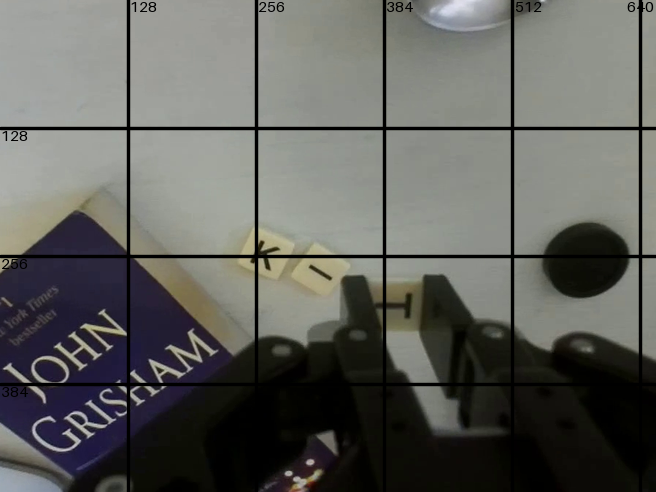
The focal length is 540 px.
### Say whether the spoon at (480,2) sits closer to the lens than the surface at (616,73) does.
Yes

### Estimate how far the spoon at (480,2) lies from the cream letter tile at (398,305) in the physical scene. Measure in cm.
9.4

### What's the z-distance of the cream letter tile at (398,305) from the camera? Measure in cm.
16.6

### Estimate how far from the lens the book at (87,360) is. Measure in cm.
20.3

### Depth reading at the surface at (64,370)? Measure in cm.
20.5

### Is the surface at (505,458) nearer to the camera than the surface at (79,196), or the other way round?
surface at (505,458)

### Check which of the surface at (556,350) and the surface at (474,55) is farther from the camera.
surface at (474,55)

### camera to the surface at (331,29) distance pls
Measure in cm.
18.2

